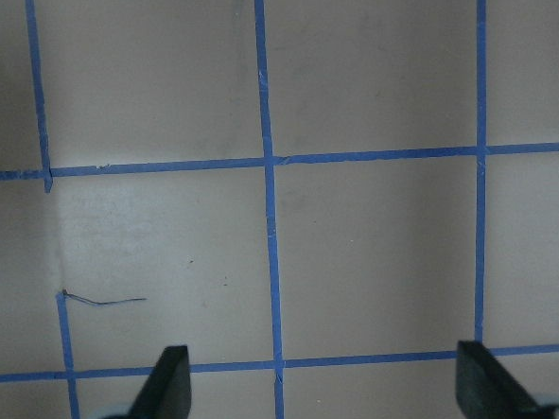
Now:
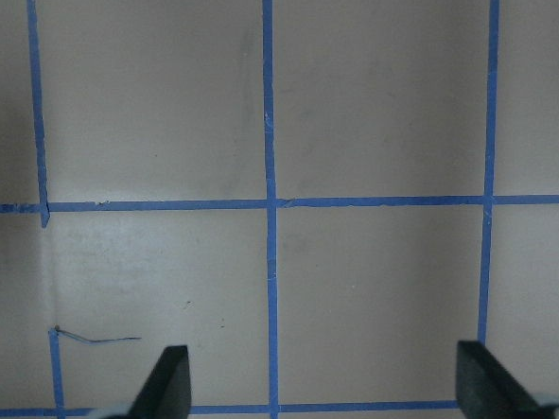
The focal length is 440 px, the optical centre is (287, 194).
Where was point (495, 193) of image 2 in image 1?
[487, 143]
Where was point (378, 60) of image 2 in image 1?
[368, 14]
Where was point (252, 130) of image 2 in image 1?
[246, 89]
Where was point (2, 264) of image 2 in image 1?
[8, 230]
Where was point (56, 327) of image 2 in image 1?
[63, 291]
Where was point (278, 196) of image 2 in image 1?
[275, 153]
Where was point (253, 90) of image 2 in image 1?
[247, 49]
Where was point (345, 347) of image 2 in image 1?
[346, 301]
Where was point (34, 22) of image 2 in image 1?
out of view
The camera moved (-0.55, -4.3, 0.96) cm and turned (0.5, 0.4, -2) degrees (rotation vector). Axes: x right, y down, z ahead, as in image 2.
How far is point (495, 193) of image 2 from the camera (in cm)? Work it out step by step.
Same point in image 1: (487, 143)
Lens distortion: small
Without the rotation = (487, 143) rotated by (-0.5, -0.4, 2) degrees = (485, 154)
Disparity in y = 154 - 193 = -39 px
Pixels from centre = 154 - 194 = -40 px
Depth = (focal length * move down - pixels from centre * move ahead) / disparity = (440 * (-4.3) - (-40) * 0.96) / (-39) = (-1892 - (-38.4)) / (-39) = -1853.6 / (-39) = 47.5 cm
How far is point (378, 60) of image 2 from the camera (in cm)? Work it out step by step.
Same point in image 1: (368, 14)
Lens distortion: small
Without the rotation = (368, 14) rotated by (-0.5, -0.4, 2) degrees = (371, 22)
Disparity in y = 22 - 60 = -38 px
Pixels from centre = 22 - 194 = -172 px
Depth = (focal length * move down - pixels from centre * move ahead) / disparity = (440 * (-4.3) - (-172) * 0.96) / (-38) = (-1892 - (-165.12)) / (-38) = -1726.88 / (-38) = 45.4 cm
